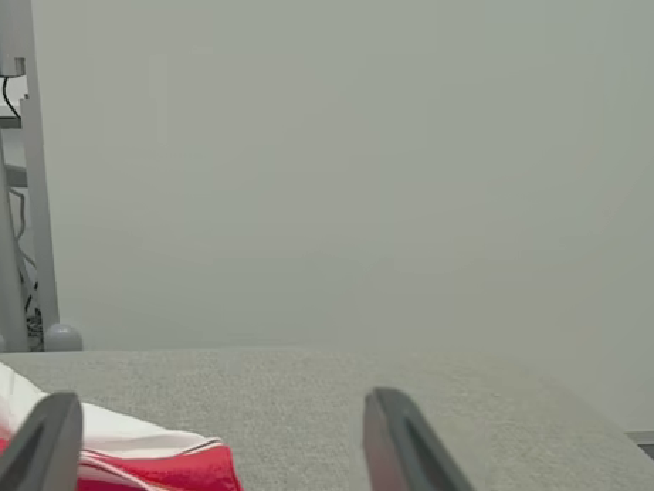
### What distance is the point at 439,199 from the camera at, in centimetres?
73.9 cm.

### Which is the closer of the two, the point at 162,362 or the point at 148,237?
The point at 162,362.

### Depth reading at the point at 243,284, in centimetres?
72.1 cm.

### how far between the point at 410,301 and the point at 439,199
Use centimetres.
11.2 cm.

### How far away from the viewer does the point at 410,301 sit, in centimetres?
77.4 cm.

### From the camera, how far is the point at 532,78, in centimetres?
71.9 cm.

### What's the depth of the point at 446,30 in this frame, in centimetres?
68.3 cm.

